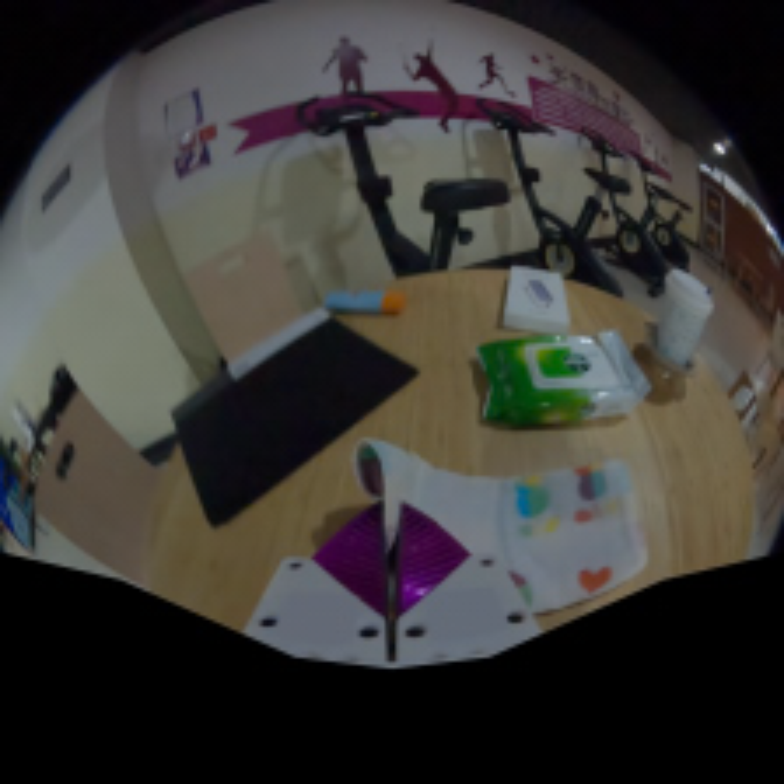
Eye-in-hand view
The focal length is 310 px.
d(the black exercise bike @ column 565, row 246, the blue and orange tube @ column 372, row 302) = 1688 millimeters.
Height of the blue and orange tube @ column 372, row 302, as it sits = 17 millimeters.
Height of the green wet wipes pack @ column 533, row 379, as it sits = 49 millimeters.
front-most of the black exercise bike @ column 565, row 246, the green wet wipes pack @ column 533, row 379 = The green wet wipes pack.
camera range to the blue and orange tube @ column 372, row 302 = 517 millimeters.
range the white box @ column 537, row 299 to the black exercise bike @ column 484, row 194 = 503 millimeters.
